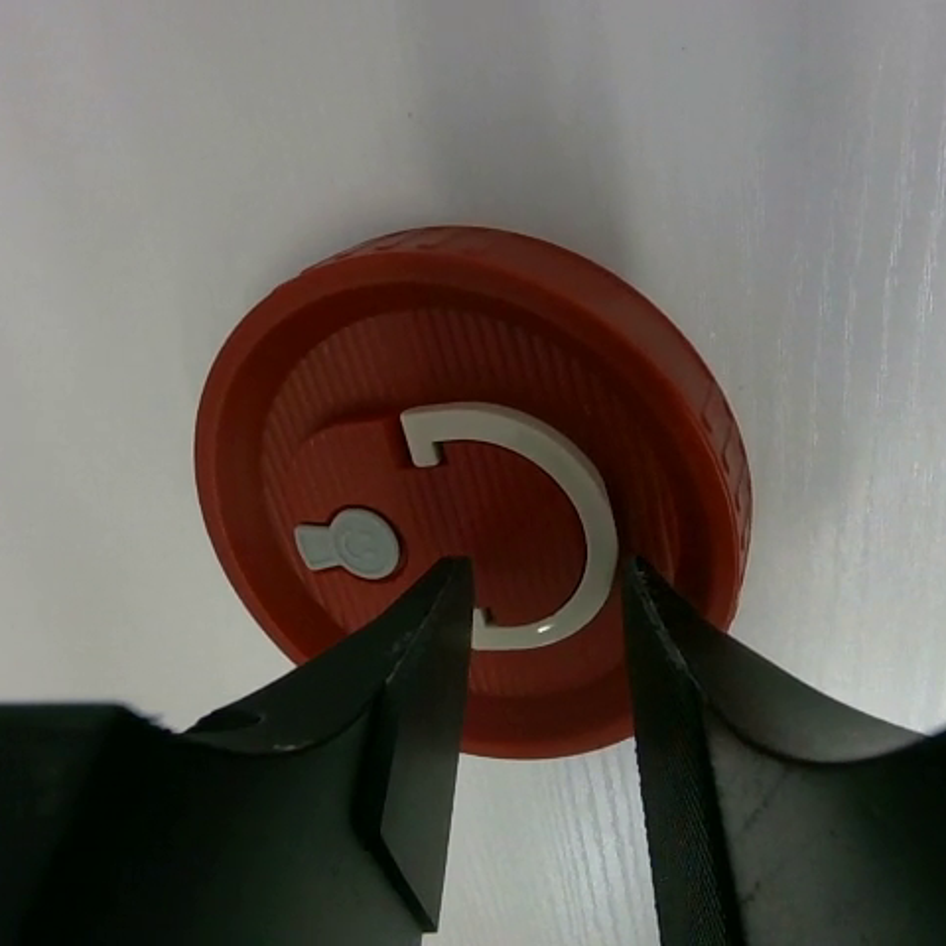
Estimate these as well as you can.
the red lid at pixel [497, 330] horizontal offset from tool tip (cm; count right as positive) ... -0.8
the red lid distance from viewpoint (cm) ... 13.7
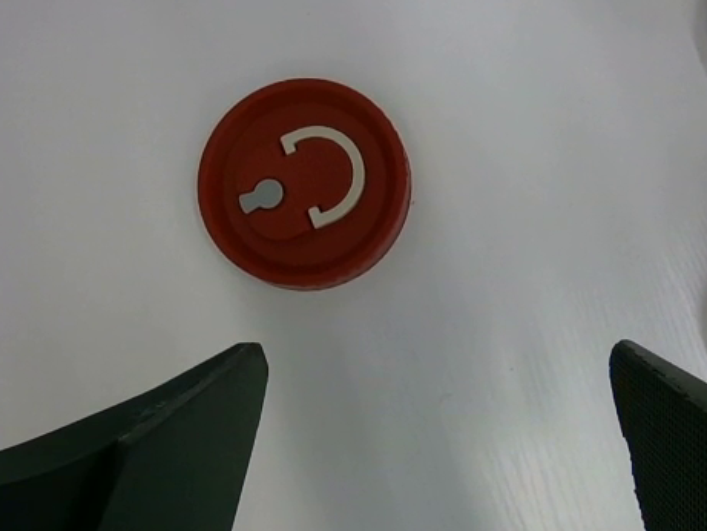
the red lid horizontal offset from tool tip (cm; positive means right) ... -6.8
the red lid distance from viewpoint (cm) ... 32.1
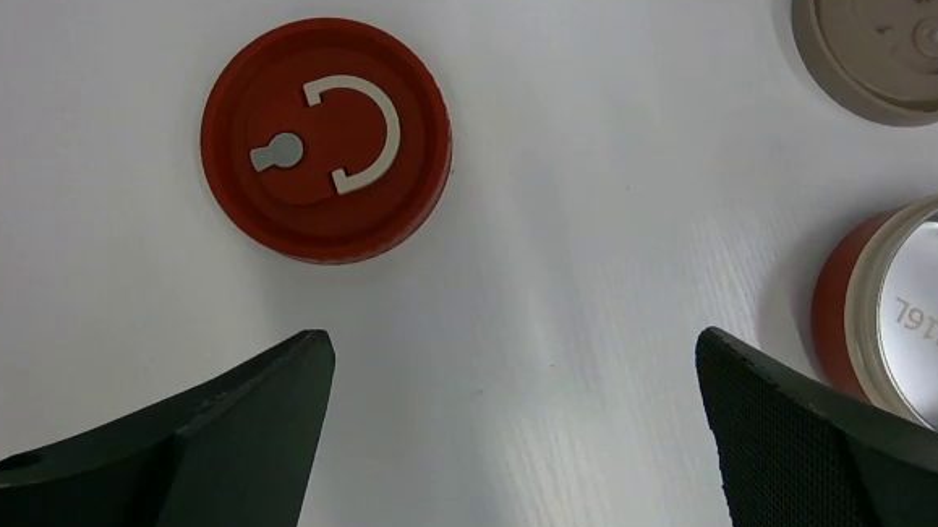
the red lid horizontal offset from tool tip (cm; use signs: + is right) ... -8.4
the red lid distance from viewpoint (cm) ... 29.1
